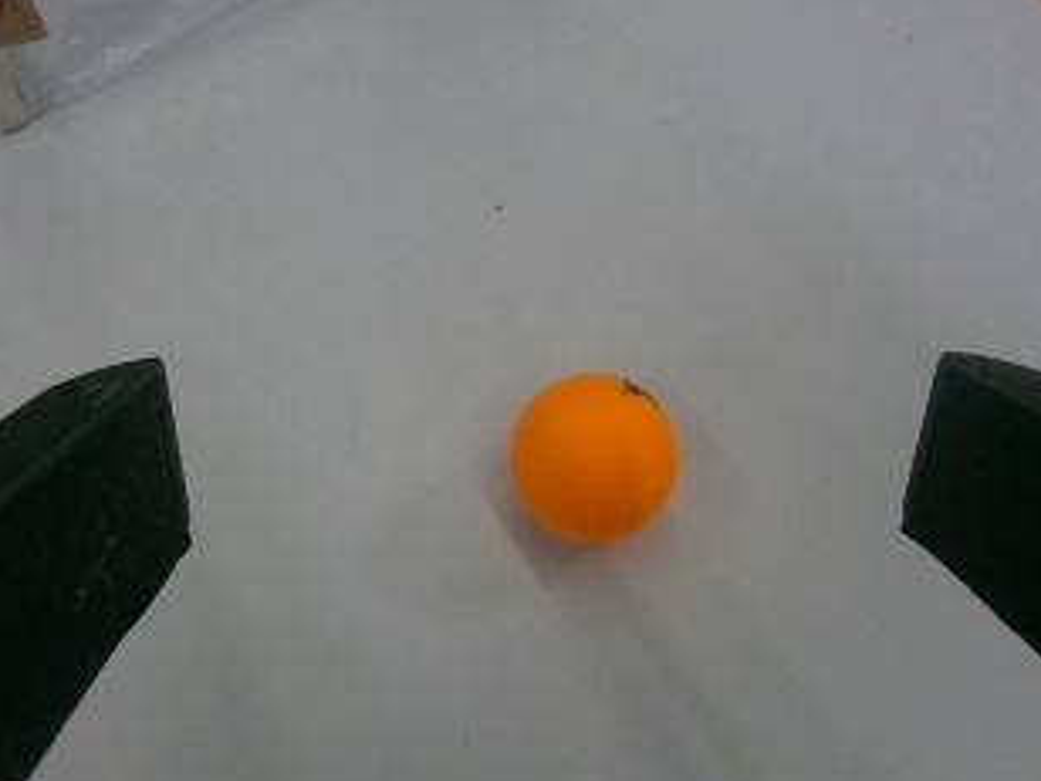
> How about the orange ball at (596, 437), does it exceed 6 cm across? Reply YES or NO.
NO.
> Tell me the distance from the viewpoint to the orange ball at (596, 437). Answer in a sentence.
In this image, the depth of the orange ball at (596, 437) is roughly 16.4 cm.
